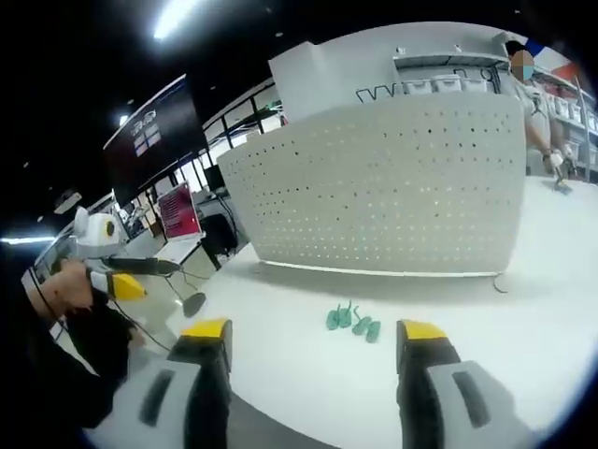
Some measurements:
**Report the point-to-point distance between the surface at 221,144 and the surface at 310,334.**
527 cm.

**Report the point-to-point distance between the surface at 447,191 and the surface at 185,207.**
91 cm.

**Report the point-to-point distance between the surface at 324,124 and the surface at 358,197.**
15 cm.

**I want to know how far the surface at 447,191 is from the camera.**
28 cm.

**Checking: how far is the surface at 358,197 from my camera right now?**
37 cm.

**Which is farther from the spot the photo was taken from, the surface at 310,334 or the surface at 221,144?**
The surface at 221,144.

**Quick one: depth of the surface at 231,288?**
57 cm.

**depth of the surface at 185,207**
73 cm.

